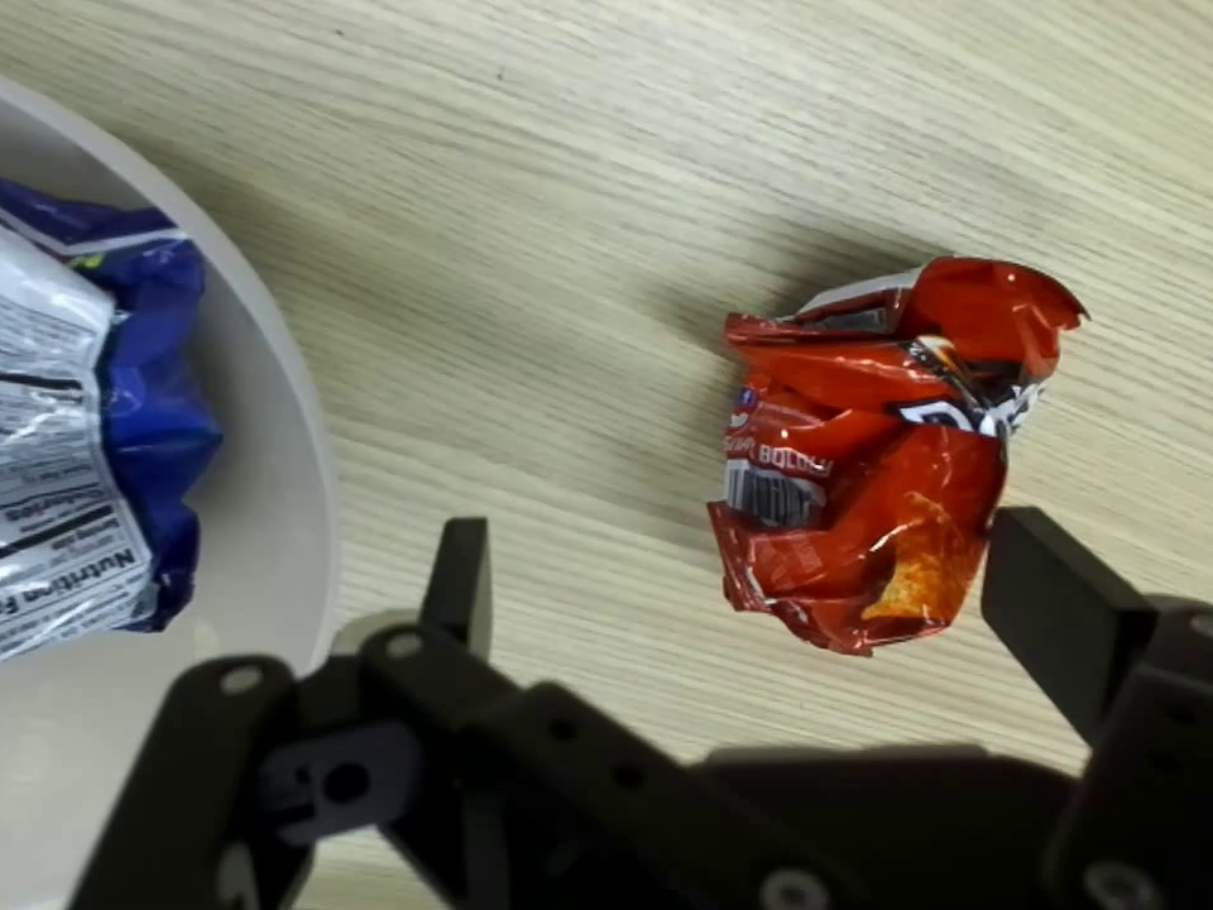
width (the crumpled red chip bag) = 7.7 cm
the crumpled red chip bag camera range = 25.4 cm
